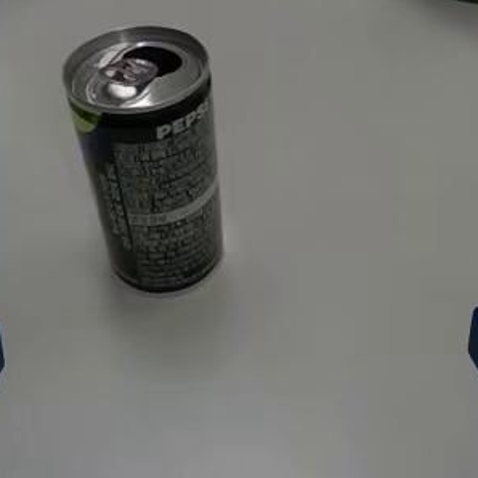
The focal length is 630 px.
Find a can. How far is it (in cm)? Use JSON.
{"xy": [143, 122], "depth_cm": 20.8}
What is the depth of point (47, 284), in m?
0.275
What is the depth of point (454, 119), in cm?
35.6
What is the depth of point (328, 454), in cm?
22.0
